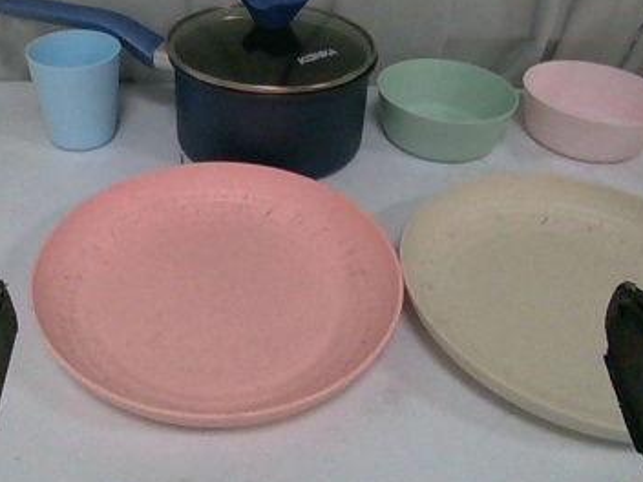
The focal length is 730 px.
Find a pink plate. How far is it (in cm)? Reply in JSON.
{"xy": [214, 296], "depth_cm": 46.4}
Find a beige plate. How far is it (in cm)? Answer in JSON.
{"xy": [517, 260], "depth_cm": 49.5}
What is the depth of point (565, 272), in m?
0.48
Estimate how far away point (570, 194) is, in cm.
53.5
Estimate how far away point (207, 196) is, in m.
0.54
